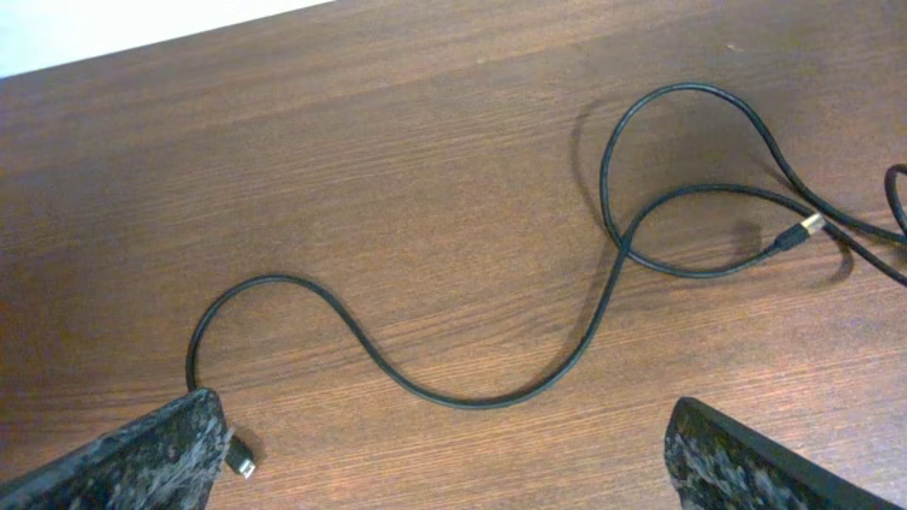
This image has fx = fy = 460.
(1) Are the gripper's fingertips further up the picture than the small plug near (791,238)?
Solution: No.
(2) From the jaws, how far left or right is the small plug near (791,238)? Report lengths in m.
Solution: Roughly 0.249 metres right.
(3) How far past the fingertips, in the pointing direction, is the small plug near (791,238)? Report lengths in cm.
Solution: Still 23.8 centimetres.
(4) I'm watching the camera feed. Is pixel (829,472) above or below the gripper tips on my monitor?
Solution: In the photo, pixel (829,472) is below the gripper tips.
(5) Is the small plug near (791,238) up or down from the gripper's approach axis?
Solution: The gripper should go down.
